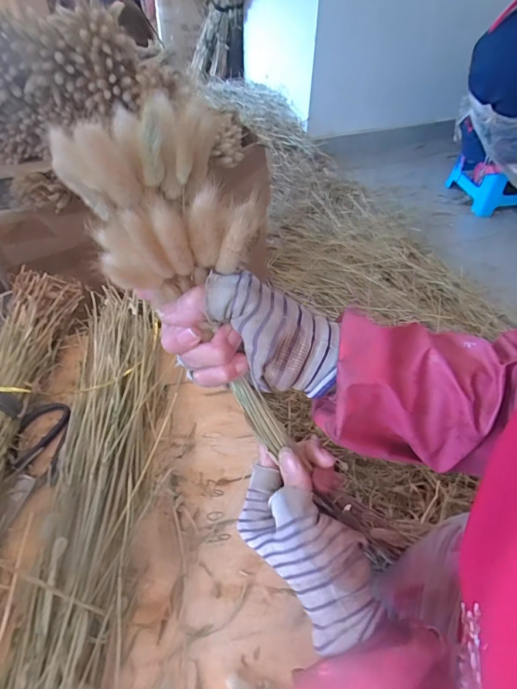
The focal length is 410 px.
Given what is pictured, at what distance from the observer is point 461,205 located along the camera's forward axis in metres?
1.938

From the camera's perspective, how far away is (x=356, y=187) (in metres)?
1.897

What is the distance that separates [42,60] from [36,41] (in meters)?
0.026

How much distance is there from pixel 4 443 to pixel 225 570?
272mm

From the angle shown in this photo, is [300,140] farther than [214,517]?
Yes

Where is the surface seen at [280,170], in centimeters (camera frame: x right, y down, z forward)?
(10.4, -82.8, 196.4)

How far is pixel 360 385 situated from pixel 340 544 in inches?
4.10

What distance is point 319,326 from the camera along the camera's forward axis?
28.1 centimetres

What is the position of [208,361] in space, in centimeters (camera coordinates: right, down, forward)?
(-3.3, 1.1, 27.4)

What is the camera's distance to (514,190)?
5.791 ft

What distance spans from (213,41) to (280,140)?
2.700 feet

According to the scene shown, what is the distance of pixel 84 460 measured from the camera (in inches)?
16.48

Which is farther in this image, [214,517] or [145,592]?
[214,517]

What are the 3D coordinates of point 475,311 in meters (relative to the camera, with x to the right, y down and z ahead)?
(0.700, -0.107, 1.333)

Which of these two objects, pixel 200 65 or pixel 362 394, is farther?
pixel 200 65

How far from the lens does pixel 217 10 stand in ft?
7.171

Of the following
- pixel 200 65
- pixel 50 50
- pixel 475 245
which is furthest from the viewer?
pixel 200 65

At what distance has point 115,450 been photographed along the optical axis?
0.435m

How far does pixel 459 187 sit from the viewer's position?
197.8 centimetres

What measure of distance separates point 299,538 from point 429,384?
0.139 m

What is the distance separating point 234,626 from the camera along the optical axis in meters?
0.370

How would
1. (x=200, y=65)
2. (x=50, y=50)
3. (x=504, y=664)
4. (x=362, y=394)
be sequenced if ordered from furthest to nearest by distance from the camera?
(x=200, y=65), (x=50, y=50), (x=362, y=394), (x=504, y=664)

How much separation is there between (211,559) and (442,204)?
1974mm
